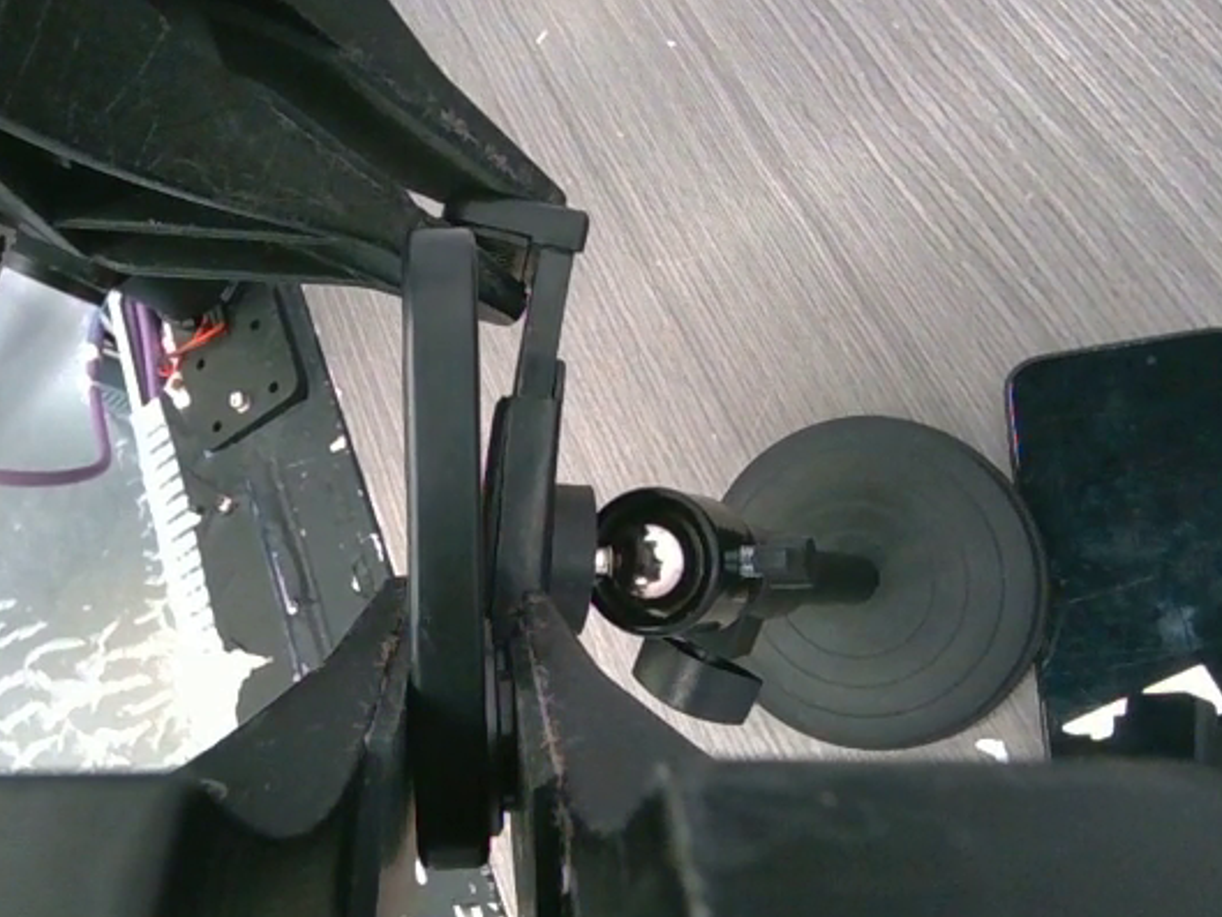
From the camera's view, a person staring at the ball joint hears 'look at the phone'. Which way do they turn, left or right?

Left.

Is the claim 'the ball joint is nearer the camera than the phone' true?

No.

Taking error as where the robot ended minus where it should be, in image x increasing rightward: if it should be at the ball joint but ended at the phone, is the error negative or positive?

Negative.

